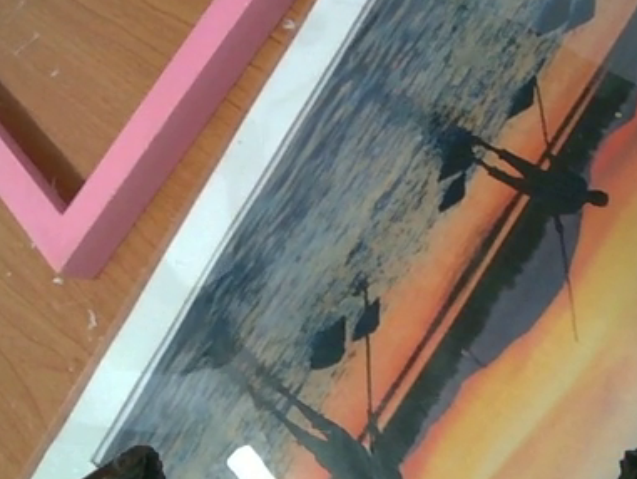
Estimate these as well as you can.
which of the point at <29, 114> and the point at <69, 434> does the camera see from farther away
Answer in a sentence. Of the point at <29, 114> and the point at <69, 434>, the camera is farther from the point at <29, 114>.
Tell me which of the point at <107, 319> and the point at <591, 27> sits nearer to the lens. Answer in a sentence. Between the point at <107, 319> and the point at <591, 27>, the lens is nearest to the point at <591, 27>.
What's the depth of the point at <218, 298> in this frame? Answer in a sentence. As far as I can tell, the point at <218, 298> is 27.7 centimetres from the camera.
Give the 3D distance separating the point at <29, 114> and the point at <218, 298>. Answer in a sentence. The 3D distance between the point at <29, 114> and the point at <218, 298> comes to 18.3 centimetres.
